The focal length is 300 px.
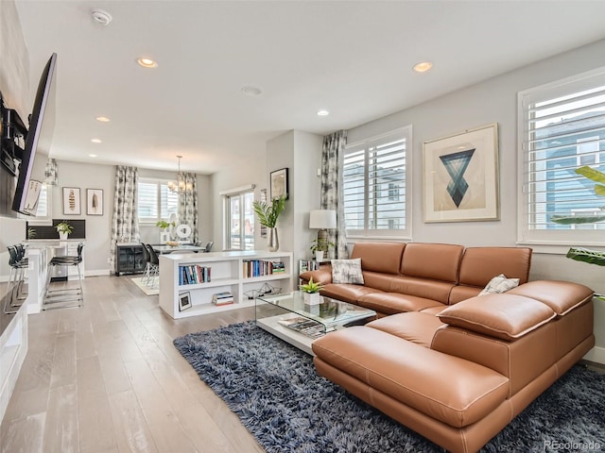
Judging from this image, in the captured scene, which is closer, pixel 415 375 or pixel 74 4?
pixel 415 375

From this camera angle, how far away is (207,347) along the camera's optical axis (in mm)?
2797

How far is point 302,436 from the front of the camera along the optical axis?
63.9 inches

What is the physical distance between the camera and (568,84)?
2662 millimetres

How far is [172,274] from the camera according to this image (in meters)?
3.86

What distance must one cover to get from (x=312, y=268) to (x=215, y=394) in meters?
2.69

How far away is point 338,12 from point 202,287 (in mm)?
3431

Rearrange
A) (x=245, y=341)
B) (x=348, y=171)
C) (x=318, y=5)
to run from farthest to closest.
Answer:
(x=348, y=171), (x=245, y=341), (x=318, y=5)

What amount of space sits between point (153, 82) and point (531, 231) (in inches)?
160

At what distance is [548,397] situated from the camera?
1.98 meters

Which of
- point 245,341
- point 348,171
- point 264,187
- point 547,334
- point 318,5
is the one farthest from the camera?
point 264,187

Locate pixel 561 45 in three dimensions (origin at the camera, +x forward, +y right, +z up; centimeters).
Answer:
(259, 222, 155)

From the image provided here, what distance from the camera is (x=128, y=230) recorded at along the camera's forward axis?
7344 mm

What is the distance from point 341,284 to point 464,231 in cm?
153

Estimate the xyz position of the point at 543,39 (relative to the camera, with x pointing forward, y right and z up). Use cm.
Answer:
(249, 198, 154)

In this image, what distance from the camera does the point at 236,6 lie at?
2096mm

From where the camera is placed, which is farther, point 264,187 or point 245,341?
point 264,187

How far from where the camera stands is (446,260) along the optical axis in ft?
10.5

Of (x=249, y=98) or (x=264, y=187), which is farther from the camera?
(x=264, y=187)

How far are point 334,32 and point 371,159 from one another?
2.24 meters

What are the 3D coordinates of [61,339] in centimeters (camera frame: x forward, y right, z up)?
(307, -243, -114)

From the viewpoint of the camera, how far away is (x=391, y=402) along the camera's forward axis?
154cm

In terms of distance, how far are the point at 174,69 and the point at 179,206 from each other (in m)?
5.71
